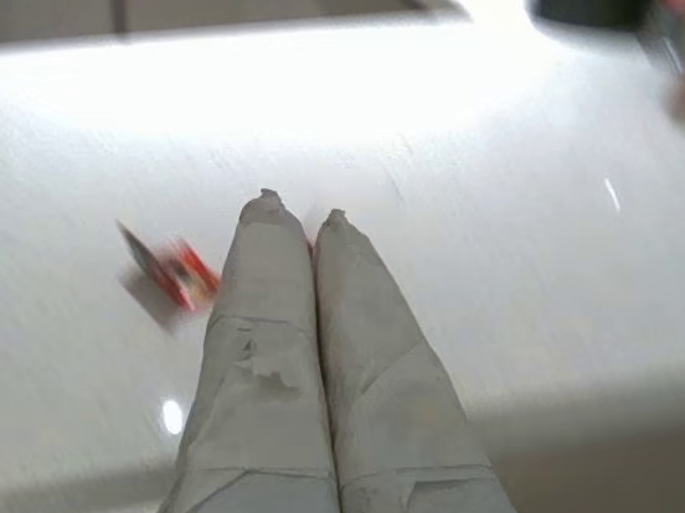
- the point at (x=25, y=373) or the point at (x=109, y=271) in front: point at (x=25, y=373)
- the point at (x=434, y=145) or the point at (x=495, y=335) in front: point at (x=495, y=335)
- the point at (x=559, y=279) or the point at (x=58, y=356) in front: point at (x=58, y=356)
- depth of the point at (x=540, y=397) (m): 0.49
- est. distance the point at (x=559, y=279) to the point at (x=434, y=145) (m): 0.19
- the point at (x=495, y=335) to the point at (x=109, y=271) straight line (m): 0.25
